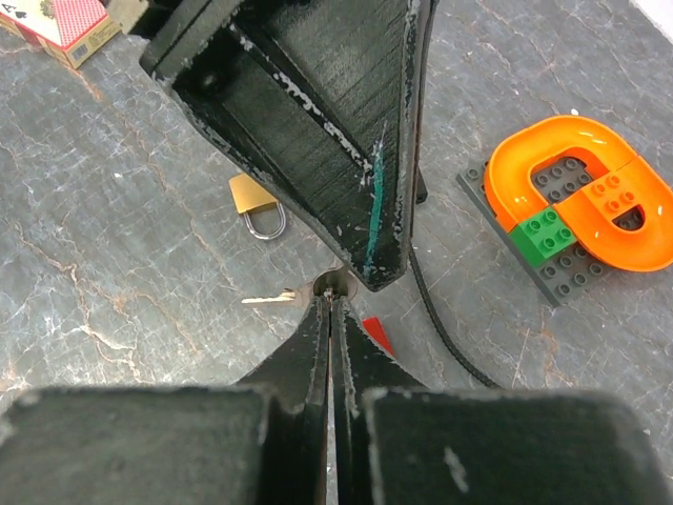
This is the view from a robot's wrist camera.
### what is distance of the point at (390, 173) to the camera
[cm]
11.9 centimetres

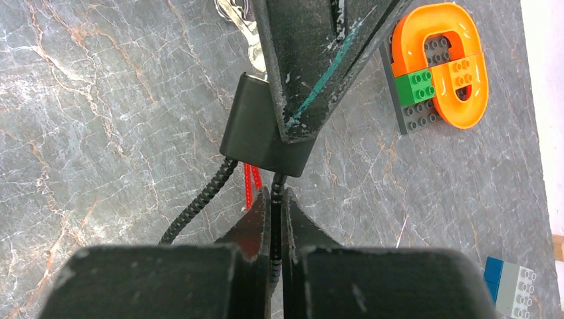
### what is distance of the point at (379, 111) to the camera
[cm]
31.5 centimetres

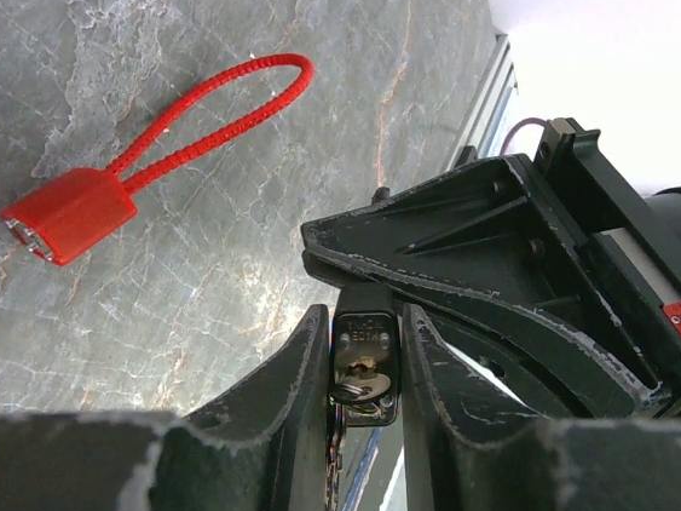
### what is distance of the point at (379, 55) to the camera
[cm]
39.0 centimetres

